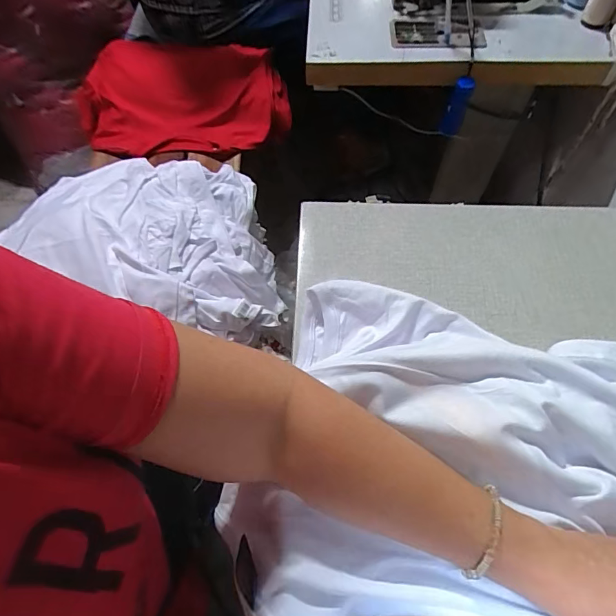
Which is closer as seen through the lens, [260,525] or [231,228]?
[260,525]

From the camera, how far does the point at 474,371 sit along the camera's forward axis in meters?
0.36

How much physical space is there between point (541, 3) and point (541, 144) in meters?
0.25

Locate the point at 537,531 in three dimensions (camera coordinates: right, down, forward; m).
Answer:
(0.158, 0.154, 0.288)

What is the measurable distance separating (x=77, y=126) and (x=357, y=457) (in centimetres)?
137.6

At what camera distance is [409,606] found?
29.3 centimetres

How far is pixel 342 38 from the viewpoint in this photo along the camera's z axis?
793 mm

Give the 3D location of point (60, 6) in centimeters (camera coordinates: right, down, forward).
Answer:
(-63.5, -77.5, 107.4)

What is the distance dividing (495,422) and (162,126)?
3.094 ft

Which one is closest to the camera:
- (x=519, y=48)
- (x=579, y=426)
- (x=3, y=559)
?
(x=3, y=559)

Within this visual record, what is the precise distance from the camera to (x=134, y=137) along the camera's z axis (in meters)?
0.93

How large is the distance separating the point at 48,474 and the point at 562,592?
0.31 metres

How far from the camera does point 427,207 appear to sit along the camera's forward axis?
49.3cm

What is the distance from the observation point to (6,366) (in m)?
0.20

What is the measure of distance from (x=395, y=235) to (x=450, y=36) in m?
0.41

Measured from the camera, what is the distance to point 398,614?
0.29 meters

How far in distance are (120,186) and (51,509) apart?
0.60 metres

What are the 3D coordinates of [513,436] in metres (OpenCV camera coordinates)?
(0.157, 0.098, 0.319)

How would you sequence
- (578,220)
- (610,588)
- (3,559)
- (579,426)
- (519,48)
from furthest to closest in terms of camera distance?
(519,48) > (578,220) > (579,426) > (610,588) > (3,559)

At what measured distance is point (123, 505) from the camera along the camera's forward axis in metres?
0.27

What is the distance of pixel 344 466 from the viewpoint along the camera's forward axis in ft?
0.92

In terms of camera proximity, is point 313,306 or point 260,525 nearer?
point 260,525

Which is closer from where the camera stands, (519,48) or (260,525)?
(260,525)
